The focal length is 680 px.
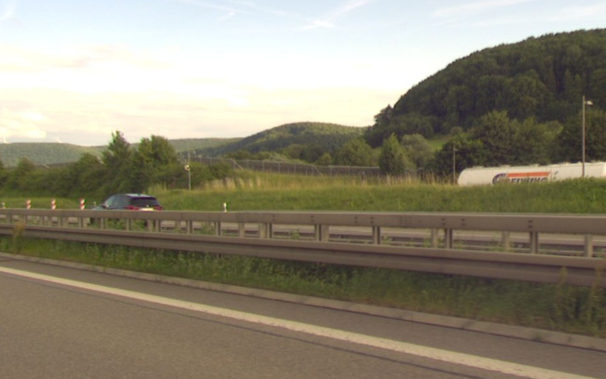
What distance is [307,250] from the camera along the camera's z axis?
414 inches

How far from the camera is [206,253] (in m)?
13.5

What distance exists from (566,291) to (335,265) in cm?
408

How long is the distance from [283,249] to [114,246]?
250 inches

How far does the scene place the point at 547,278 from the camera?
7028 mm

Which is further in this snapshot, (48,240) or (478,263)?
(48,240)

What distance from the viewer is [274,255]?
11.0 meters

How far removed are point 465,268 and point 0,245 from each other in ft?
55.8

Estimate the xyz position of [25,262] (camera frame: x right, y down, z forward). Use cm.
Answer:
(-662, 174, 1806)

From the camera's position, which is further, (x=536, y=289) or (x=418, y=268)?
(x=418, y=268)

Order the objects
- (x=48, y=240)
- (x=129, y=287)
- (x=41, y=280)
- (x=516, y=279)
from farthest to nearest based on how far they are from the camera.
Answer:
(x=48, y=240) > (x=41, y=280) > (x=129, y=287) > (x=516, y=279)

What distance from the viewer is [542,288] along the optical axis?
7537mm

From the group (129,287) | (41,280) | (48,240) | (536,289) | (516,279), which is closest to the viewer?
(536,289)

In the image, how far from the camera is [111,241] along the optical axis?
615 inches

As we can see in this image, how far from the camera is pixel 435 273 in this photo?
878 centimetres

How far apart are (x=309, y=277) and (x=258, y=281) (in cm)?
88

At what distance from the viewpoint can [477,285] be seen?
8.19 m

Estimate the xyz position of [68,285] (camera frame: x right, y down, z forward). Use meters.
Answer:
(-4.02, 1.63, 12.84)

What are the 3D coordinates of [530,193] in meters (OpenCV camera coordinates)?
(10.94, 0.21, 31.38)

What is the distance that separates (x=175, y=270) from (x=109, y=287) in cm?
128

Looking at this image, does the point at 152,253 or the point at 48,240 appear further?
the point at 48,240

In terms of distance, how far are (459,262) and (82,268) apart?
987cm

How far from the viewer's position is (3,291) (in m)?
12.3
